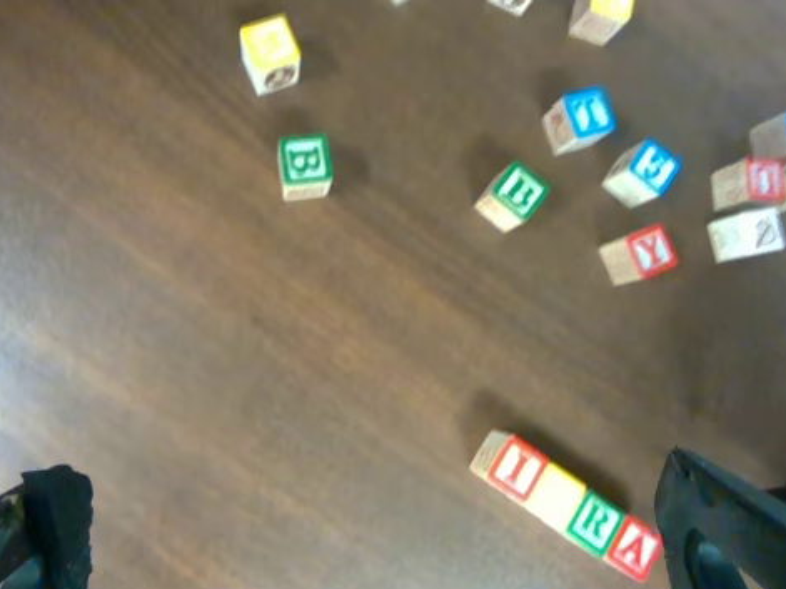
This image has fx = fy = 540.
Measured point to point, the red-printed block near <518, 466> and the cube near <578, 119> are 0.23 m apart.
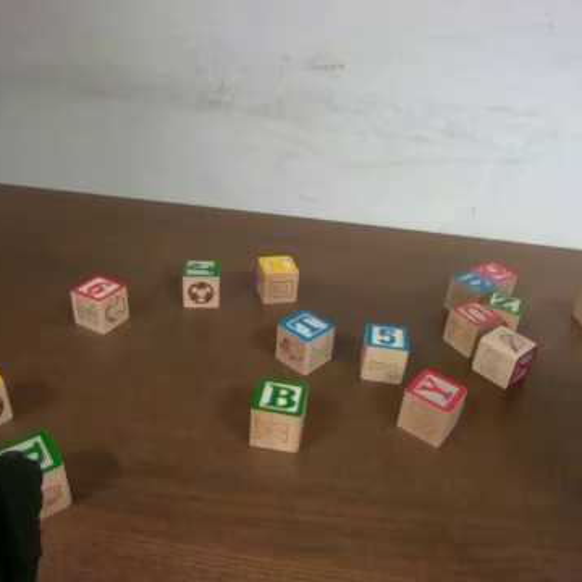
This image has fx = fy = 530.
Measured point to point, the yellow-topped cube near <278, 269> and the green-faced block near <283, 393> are 0.16 m apart.
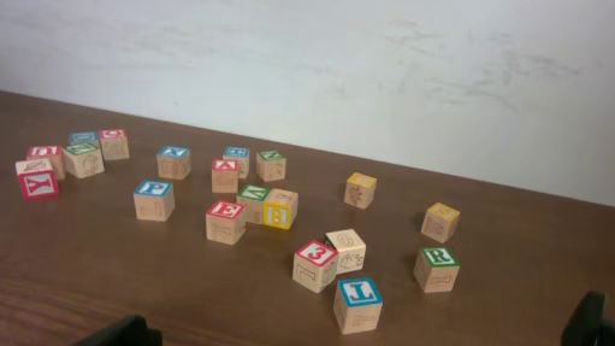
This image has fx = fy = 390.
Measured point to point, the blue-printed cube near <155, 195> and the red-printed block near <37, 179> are 0.13 m apart.
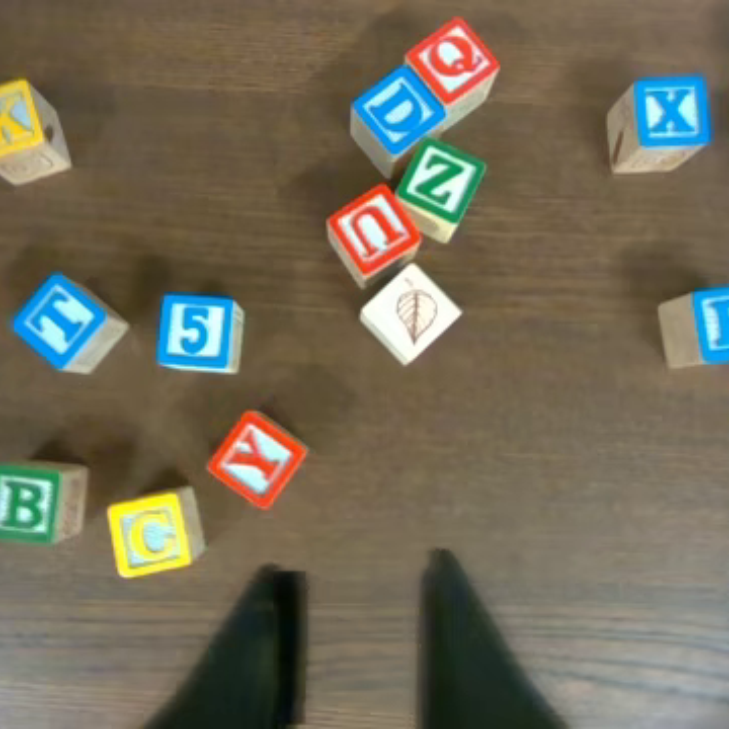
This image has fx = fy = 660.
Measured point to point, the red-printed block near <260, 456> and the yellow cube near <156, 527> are 0.05 m apart.
